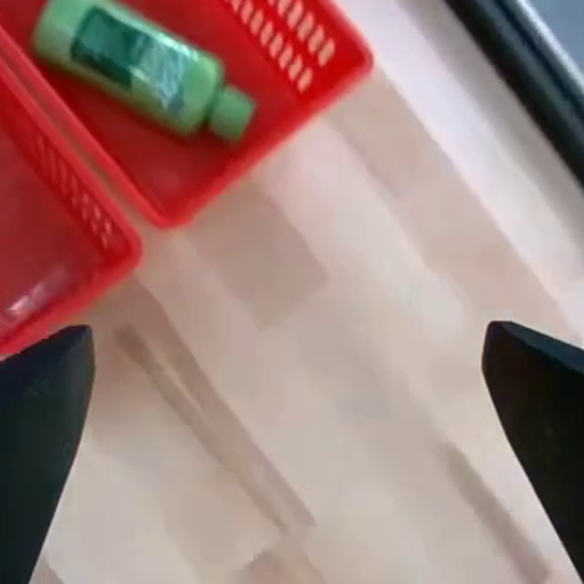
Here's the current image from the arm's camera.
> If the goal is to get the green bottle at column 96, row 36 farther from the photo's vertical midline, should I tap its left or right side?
Right
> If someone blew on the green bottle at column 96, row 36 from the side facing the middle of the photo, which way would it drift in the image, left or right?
Left
